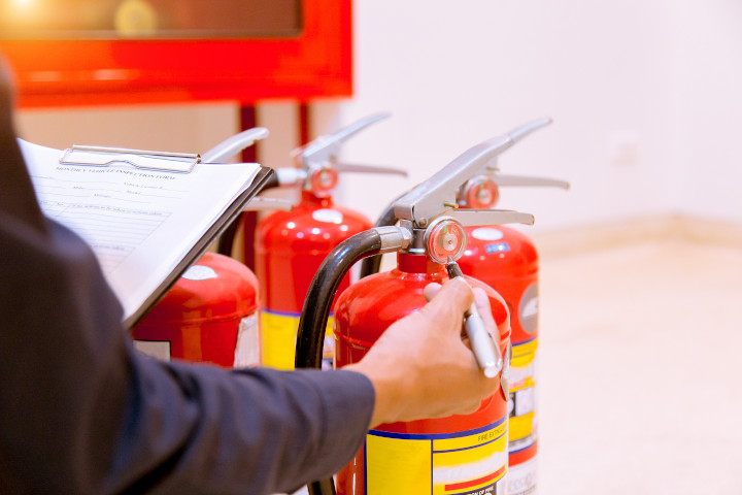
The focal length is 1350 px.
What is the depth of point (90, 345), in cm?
91.8
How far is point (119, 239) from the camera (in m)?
1.167
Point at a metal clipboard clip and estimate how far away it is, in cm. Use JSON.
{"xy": [130, 158], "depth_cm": 129.8}
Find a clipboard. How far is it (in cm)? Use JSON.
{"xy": [142, 207], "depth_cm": 121.0}
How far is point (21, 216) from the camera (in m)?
0.913
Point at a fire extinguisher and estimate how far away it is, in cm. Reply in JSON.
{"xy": [304, 240], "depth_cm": 157.7}
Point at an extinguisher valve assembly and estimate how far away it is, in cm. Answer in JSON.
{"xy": [412, 230], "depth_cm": 126.3}
